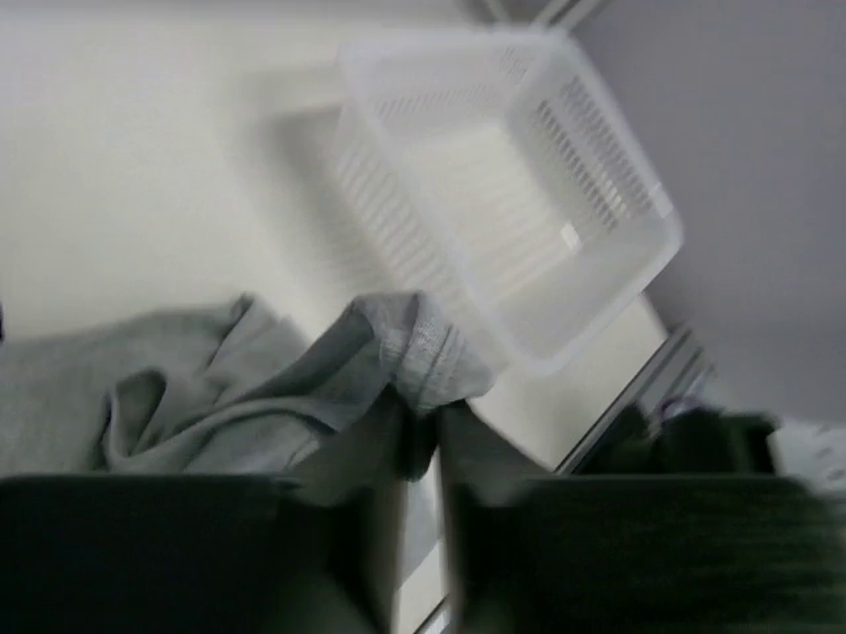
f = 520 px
Projected onto the approach axis, the distance from the fingertips to the grey garment at column 206, row 390 comes to 0.064 meters.
The left-right offset of the grey garment at column 206, row 390 with respect to the end effector is 0.113 meters to the left.
